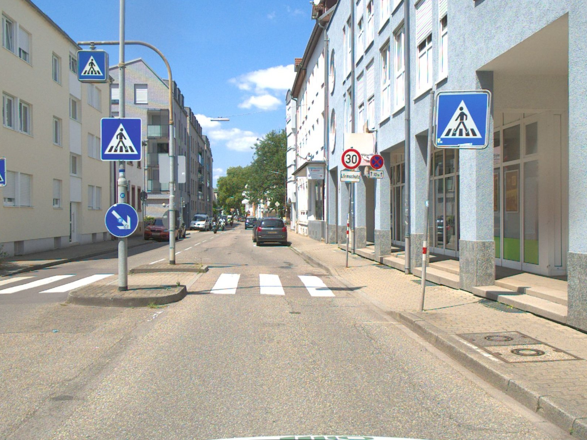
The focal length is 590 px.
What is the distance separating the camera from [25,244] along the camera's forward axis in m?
23.6

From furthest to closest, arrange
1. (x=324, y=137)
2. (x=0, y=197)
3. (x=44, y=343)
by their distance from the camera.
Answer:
(x=324, y=137), (x=0, y=197), (x=44, y=343)

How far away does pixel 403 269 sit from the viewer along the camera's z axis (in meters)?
15.9

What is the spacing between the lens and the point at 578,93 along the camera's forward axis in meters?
7.54

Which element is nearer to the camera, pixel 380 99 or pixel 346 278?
pixel 346 278

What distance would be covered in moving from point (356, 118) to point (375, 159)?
6.21m

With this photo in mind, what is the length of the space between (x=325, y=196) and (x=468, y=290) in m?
20.6

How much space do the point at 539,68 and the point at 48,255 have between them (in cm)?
2033

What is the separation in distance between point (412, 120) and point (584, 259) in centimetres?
818

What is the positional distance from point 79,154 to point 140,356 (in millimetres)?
26460

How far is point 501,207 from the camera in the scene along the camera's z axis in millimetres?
13525

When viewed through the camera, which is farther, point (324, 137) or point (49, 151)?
point (324, 137)

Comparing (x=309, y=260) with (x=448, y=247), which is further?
(x=309, y=260)

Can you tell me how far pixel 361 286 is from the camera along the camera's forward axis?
44.7 feet

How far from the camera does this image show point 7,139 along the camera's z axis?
71.6ft

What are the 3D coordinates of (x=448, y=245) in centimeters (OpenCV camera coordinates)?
(455, 71, 1736)

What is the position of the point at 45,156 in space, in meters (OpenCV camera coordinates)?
(-10.79, -2.64, 25.82)

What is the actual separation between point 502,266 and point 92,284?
9280 mm

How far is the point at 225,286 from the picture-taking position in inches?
513

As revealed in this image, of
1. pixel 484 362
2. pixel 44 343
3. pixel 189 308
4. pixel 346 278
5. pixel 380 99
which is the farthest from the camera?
pixel 380 99

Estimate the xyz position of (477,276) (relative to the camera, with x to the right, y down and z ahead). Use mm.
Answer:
(3398, 999, 10941)

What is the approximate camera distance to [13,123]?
22.8 metres

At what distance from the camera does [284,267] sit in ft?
60.1
